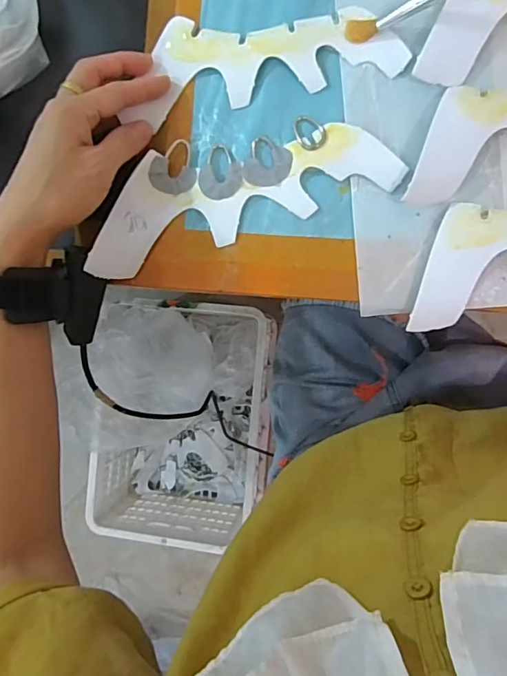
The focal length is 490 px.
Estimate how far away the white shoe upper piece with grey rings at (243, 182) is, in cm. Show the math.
Edge pixels: (84, 270), (405, 164)
Real size ≈ 23.9 cm
Apparent size = √((405 - 84)² + (270 - 164)²) = 338 px
Depth = focal length × real size / apparent size = 490 × 23.9 / 338 = 34.6 cm
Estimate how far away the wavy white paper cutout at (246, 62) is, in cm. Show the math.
Edge pixels: (119, 116), (409, 49)
Real size ≈ 21.5 cm
Apparent size = √((409 - 119)² + (116 - 49)²) = 298 px
Depth = focal length × real size / apparent size = 490 × 21.5 / 298 = 35.4 cm
